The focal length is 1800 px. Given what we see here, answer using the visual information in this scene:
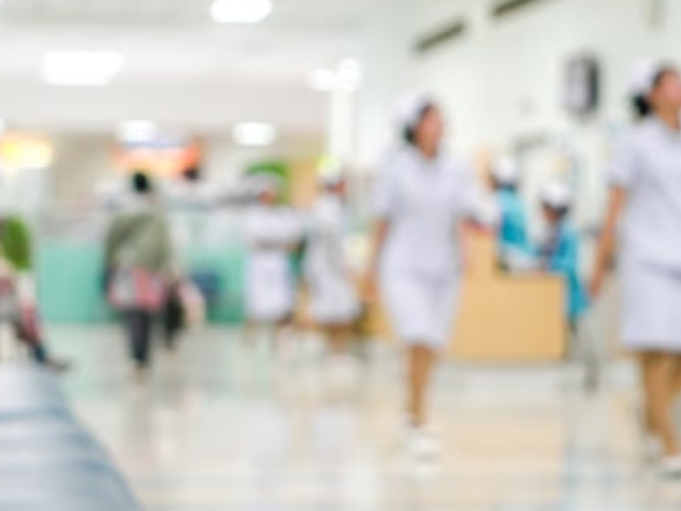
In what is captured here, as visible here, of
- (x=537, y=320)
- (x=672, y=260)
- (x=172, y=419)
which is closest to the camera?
(x=672, y=260)

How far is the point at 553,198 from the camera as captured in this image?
12.2 meters

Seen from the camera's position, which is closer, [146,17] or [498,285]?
[498,285]

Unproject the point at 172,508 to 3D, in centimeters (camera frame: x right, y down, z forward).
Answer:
(-51, 77, 543)

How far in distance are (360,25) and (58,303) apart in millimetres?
5586

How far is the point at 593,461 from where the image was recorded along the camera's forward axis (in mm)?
6875

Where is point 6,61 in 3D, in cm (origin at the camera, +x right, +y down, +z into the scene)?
(-510, -296, 2744)

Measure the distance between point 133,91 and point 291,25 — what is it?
12.2m

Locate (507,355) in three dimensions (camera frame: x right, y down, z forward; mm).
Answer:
(1174, 705, 12673)

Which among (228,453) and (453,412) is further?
(453,412)

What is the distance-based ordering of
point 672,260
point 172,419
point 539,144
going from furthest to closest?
point 539,144, point 172,419, point 672,260

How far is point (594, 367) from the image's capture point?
11313 mm

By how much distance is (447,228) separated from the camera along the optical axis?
7682 millimetres

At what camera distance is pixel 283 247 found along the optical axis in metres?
16.0

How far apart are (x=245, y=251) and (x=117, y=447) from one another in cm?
1556

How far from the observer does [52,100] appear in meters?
29.3

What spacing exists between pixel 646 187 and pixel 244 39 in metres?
17.2

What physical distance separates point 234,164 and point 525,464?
1132 inches

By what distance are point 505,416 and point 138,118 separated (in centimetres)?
2150

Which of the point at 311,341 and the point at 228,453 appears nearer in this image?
the point at 228,453

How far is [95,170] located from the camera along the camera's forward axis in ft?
117

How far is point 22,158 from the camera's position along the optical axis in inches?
1404

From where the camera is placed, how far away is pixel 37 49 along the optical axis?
25.6 meters
